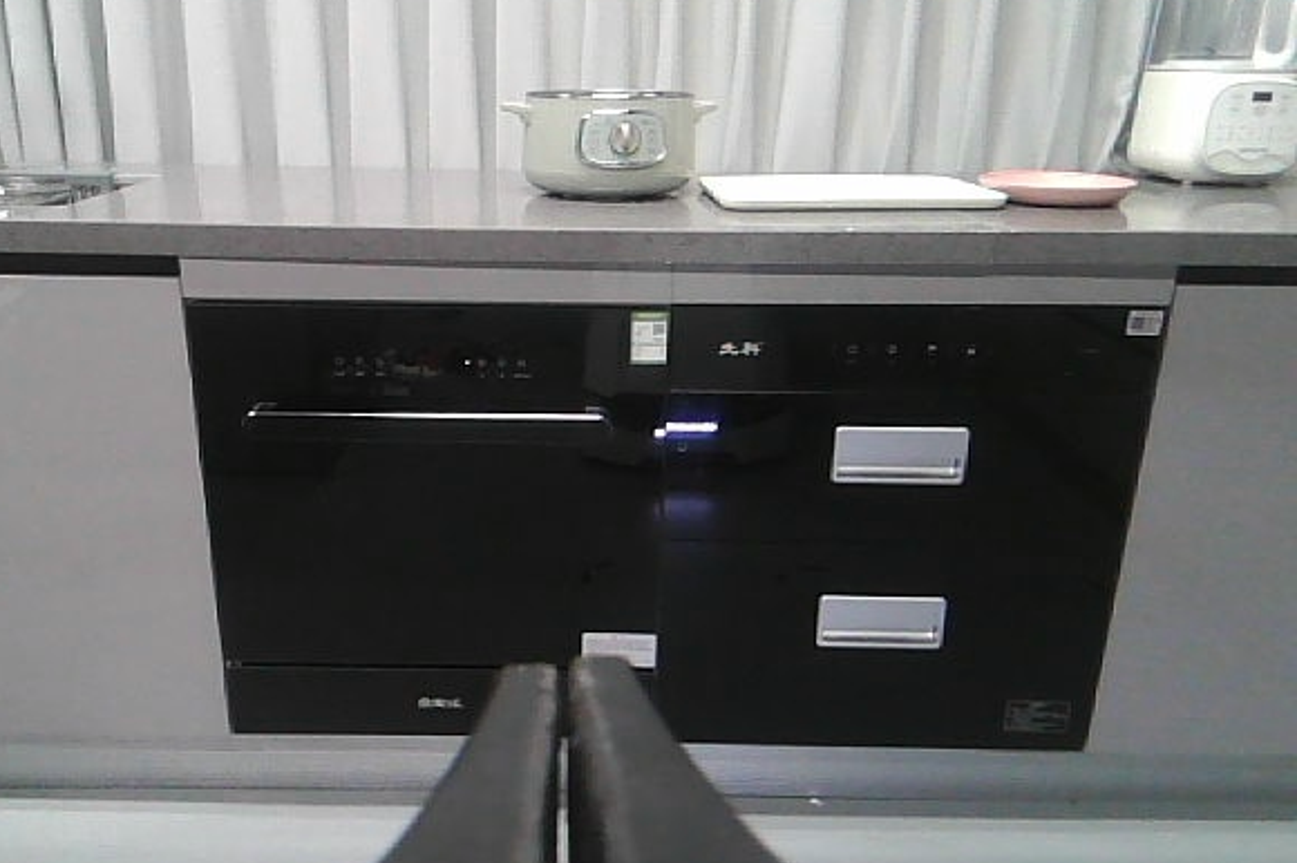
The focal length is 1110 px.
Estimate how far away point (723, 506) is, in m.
1.414
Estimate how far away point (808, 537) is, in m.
1.429
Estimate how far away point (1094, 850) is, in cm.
150.5
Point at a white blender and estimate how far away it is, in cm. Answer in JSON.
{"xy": [1215, 110], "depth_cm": 162.0}
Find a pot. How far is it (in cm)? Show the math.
Position in the image: (598, 144)
Edge pixels: (524, 144), (694, 144)
Size in pixels = 694 - 524 = 170 px
True size ≈ 23.2 cm
Distance from the camera = focal length · true size / size in pixels = 1110 · 23.2 / 170 = 151.5 cm
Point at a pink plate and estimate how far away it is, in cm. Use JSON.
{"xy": [1025, 184], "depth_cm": 152.2}
